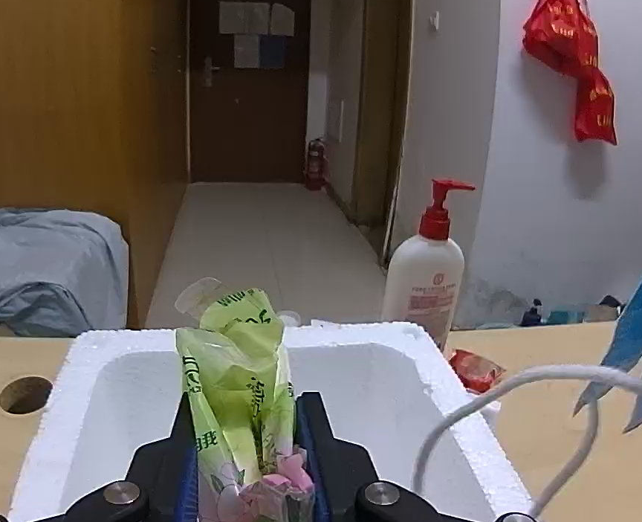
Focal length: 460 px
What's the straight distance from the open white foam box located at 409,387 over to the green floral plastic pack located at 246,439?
It's about 12.0 centimeters.
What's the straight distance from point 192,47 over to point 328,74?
It's about 120.5 centimeters.
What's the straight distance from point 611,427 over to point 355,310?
It's about 175.6 centimeters.
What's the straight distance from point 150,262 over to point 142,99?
It's about 74.4 centimeters.
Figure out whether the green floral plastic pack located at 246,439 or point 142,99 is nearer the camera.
It looks like the green floral plastic pack located at 246,439 is nearer.
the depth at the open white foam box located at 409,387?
Looks like 20.5 centimeters.
